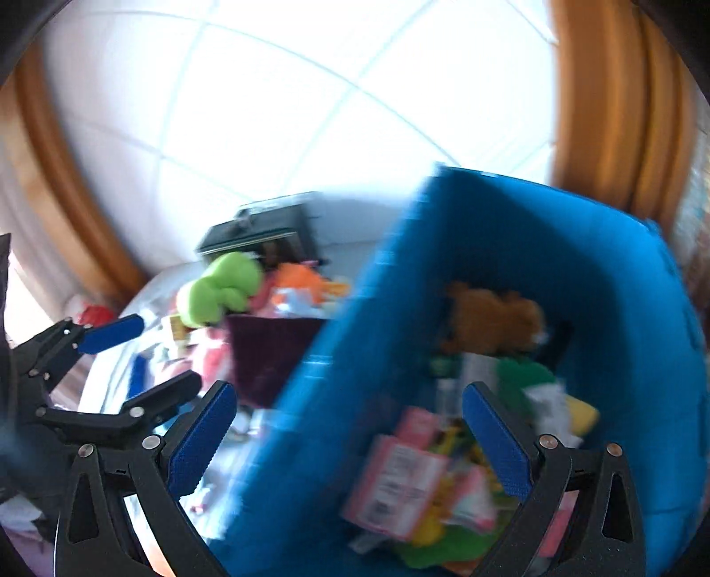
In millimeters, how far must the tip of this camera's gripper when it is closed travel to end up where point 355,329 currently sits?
79

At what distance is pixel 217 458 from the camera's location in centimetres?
42.4

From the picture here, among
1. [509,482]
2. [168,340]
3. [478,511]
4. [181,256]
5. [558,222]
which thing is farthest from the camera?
[181,256]

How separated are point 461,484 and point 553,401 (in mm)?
163

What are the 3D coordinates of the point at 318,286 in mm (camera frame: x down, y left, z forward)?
(-36, 68, 579)

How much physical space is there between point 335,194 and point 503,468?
2.244 feet

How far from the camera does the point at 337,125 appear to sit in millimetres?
519

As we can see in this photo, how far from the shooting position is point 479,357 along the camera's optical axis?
41.7 centimetres

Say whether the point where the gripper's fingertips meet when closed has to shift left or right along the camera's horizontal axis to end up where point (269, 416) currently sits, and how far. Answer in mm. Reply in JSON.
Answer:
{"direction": "left", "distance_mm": 136}

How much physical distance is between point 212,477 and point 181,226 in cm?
77.7

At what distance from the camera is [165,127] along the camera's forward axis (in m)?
0.508

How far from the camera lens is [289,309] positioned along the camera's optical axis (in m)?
0.518

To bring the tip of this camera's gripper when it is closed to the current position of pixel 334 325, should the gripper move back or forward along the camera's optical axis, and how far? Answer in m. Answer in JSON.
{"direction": "forward", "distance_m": 0.071}

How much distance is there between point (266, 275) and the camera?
60.0 centimetres

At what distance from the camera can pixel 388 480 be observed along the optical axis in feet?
0.817

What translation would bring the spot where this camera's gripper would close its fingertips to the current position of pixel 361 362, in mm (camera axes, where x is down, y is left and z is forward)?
(13, -8, 96)

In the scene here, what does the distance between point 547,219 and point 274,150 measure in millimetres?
604

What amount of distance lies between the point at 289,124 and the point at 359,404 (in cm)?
59.7

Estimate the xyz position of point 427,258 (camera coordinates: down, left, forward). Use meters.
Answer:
(-0.056, -0.096, 0.332)

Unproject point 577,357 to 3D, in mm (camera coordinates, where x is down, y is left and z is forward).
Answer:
(109, -450, 394)

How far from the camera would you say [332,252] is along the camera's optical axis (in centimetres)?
74.7

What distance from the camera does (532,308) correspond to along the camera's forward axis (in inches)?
14.90

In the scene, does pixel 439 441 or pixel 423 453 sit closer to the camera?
pixel 423 453

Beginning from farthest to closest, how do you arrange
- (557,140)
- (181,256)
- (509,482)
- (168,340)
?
(181,256) → (168,340) → (557,140) → (509,482)

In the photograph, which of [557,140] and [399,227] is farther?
[557,140]

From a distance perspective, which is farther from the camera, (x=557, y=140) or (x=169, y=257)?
(x=169, y=257)

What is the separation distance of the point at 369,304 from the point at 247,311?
0.415 m
